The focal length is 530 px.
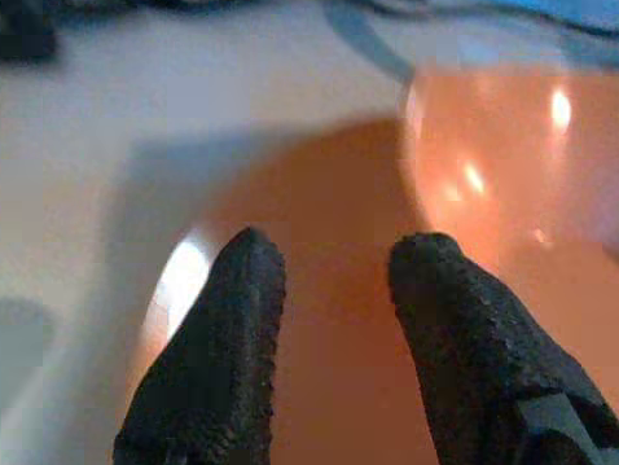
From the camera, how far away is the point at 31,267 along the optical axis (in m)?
0.172

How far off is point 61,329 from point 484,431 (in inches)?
5.37

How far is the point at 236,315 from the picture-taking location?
7.3cm

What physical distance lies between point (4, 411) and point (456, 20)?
1.260ft

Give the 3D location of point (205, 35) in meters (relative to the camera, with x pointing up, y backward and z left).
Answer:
(0.113, -0.297, 0.060)

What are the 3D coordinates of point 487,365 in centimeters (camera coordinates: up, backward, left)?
(-1.7, -6.6, -2.2)

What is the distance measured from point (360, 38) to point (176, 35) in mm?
120

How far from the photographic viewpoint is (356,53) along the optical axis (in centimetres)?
32.4

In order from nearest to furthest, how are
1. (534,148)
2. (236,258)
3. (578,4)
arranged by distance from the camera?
(236,258) → (534,148) → (578,4)

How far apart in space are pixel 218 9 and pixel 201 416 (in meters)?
0.305

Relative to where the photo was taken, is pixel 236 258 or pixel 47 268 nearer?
pixel 236 258

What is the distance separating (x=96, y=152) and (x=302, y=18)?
7.23 inches

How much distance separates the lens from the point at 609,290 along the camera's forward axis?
206 mm

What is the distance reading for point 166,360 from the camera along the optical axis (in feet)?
0.223

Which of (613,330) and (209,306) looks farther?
(613,330)

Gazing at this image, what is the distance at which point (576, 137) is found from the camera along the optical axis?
20.9 cm

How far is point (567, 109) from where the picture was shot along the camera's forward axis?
0.678ft

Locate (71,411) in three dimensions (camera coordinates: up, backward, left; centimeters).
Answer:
(-5.0, -14.5, 6.6)

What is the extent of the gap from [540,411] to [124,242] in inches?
6.16

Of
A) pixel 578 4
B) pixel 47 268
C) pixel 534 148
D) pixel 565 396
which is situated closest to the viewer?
pixel 565 396

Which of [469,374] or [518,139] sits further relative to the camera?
[518,139]

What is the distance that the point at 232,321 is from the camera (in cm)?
7.1

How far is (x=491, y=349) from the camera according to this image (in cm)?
6.7
